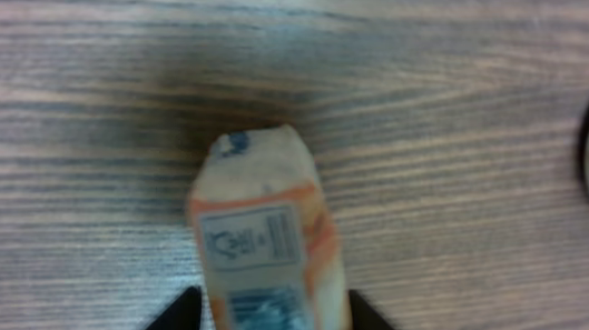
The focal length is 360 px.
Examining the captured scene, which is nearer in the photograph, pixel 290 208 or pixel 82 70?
pixel 290 208

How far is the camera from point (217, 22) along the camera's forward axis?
10.2cm

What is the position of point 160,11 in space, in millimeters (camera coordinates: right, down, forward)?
(-37, -42, 99)

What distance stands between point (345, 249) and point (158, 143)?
0.071 meters

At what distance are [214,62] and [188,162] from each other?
0.101ft

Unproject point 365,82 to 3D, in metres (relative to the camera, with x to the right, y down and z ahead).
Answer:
(0.022, -0.025, 0.112)

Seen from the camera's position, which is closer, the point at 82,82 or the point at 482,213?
the point at 82,82

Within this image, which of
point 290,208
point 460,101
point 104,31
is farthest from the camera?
point 460,101

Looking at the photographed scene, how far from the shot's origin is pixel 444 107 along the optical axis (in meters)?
0.118

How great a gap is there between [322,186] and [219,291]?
5.9 centimetres

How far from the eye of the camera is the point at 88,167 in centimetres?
10.5

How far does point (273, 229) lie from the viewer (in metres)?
0.064

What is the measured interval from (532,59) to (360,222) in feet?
0.247

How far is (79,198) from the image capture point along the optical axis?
0.352 ft

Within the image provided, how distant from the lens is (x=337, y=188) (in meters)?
0.119

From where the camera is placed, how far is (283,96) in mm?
109

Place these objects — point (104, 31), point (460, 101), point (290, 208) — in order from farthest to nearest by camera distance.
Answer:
point (460, 101) > point (104, 31) > point (290, 208)

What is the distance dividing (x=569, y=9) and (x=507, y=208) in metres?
0.066

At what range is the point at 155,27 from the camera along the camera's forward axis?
0.099m

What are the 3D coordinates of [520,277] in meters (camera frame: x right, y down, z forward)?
(0.085, 0.043, 0.139)

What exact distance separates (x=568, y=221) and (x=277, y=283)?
0.411ft

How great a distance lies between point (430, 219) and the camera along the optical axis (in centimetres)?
12.7

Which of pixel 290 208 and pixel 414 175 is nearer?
pixel 290 208
